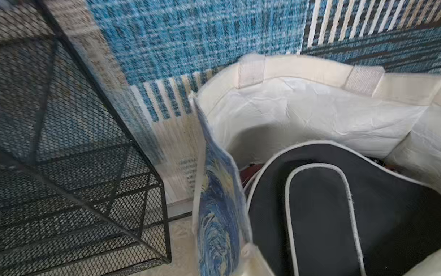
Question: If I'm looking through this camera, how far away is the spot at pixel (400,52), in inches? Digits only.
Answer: 12.9

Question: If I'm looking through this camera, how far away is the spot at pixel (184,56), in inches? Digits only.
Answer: 10.7

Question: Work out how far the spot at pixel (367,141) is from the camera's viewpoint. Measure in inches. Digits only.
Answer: 11.7

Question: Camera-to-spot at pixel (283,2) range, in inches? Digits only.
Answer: 9.7

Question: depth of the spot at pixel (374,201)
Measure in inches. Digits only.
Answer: 9.5

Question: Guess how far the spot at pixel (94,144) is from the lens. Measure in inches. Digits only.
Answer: 12.7

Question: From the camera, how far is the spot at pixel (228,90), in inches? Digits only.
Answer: 10.7

